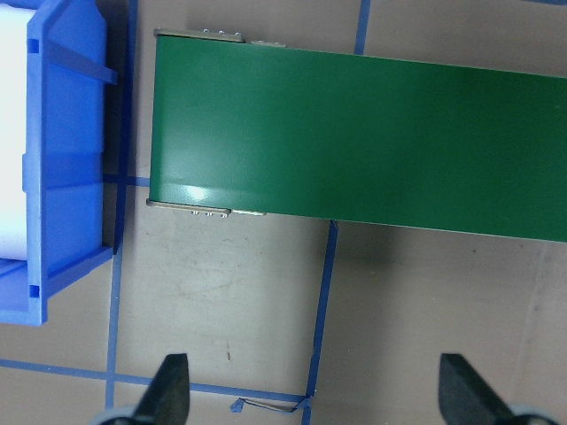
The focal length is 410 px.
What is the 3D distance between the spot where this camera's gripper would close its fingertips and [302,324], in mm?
326

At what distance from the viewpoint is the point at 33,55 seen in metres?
0.30

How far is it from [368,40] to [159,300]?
0.37 meters

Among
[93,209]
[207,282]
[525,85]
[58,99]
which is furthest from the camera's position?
[207,282]

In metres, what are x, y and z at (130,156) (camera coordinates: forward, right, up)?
(0.451, -0.170, 0.064)

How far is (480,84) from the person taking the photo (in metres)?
0.37

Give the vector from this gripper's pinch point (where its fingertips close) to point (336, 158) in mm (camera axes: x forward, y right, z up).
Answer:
(222, 34, 110)

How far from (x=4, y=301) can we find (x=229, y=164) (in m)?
0.23

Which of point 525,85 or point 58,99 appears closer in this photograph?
point 58,99

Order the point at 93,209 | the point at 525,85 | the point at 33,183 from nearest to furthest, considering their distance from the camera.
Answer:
1. the point at 33,183
2. the point at 525,85
3. the point at 93,209

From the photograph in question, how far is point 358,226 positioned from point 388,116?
134 mm

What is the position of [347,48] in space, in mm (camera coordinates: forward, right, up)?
(432, 65, 175)

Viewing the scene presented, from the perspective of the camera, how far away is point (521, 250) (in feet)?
1.52

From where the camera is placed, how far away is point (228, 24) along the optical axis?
0.43 metres

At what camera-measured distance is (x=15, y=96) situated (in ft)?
1.33

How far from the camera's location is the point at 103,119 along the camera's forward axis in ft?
1.44

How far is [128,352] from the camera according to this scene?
48.6 centimetres

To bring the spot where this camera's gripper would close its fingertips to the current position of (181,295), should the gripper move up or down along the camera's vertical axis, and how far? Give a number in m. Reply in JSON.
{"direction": "down", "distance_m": 0.036}

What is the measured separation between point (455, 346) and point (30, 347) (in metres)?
0.50

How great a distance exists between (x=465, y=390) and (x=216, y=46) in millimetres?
338

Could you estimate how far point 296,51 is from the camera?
1.208ft

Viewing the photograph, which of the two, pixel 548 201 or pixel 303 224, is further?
pixel 303 224

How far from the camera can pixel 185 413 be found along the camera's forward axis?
14.1cm

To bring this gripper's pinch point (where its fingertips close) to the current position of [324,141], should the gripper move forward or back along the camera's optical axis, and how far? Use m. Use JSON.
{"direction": "forward", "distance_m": 0.220}

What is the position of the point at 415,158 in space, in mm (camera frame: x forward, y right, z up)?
(382, 121, 52)

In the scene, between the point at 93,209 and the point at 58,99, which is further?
the point at 93,209

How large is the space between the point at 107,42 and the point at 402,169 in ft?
1.09
